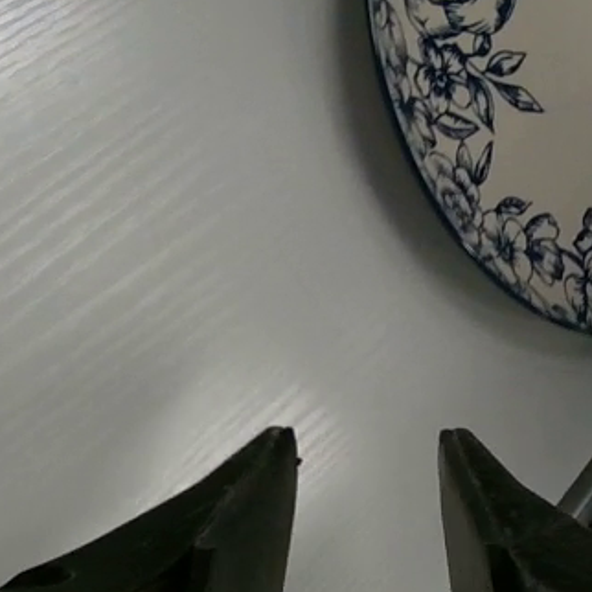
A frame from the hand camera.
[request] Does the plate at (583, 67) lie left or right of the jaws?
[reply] right
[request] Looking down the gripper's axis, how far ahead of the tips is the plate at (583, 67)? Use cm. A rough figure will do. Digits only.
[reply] 18
